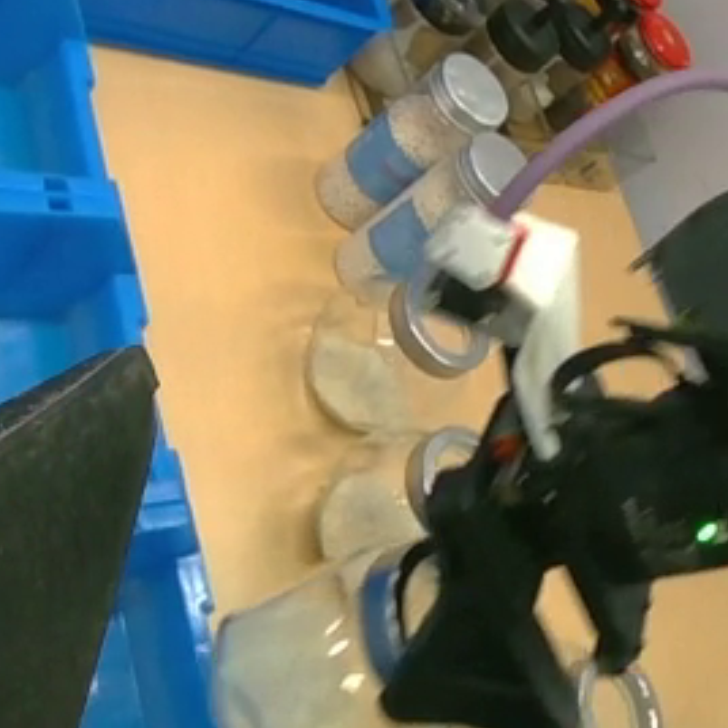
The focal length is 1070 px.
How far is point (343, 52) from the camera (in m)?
0.785
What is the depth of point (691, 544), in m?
0.316
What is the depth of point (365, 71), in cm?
83.9
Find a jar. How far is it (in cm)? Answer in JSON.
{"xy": [457, 101], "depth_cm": 67.0}
